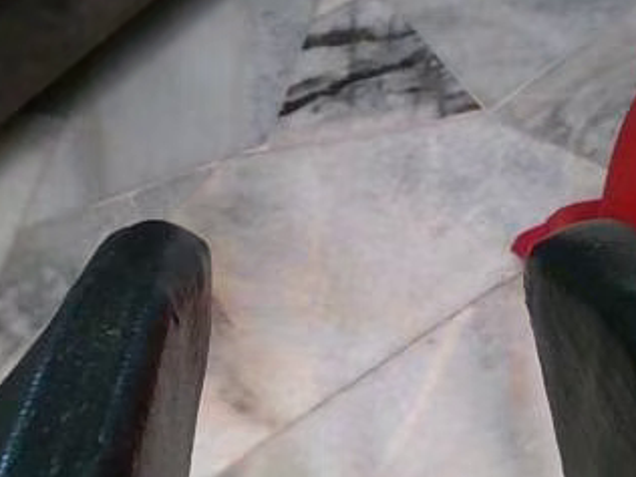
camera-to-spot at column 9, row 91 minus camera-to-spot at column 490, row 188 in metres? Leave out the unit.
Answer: 0.141
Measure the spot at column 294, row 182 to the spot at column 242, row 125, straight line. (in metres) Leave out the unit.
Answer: 0.094
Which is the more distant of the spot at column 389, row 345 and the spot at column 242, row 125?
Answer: spot at column 242, row 125
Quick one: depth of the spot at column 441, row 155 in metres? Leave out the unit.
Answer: 0.699
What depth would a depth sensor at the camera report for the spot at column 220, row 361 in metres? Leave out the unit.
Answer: 0.721
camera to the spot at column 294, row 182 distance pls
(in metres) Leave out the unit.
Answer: 0.752
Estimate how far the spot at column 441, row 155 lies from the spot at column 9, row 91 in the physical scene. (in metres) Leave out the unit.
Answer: 0.439
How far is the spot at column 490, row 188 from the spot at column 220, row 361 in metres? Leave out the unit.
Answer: 0.276
